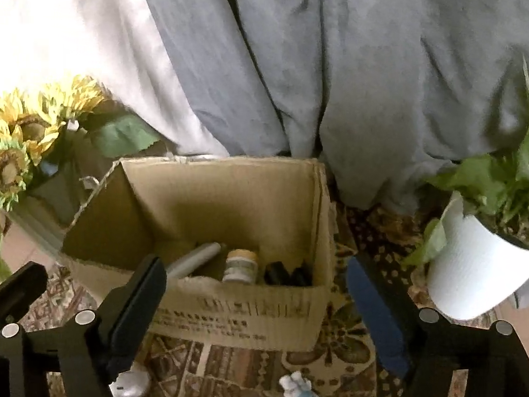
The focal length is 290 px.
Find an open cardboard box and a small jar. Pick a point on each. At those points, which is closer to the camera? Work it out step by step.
Open cardboard box: pixel (242, 313), depth ~ 20.6 cm
Small jar: pixel (240, 265), depth ~ 32.6 cm
Compare the depths: 20.6 < 32.6
Closer to the camera: open cardboard box
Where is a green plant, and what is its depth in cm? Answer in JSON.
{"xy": [494, 257], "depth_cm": 18.3}
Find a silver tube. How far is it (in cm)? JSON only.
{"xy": [195, 259], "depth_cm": 34.0}
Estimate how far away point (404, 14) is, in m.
0.20
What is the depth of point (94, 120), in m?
0.35
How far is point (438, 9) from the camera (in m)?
0.24
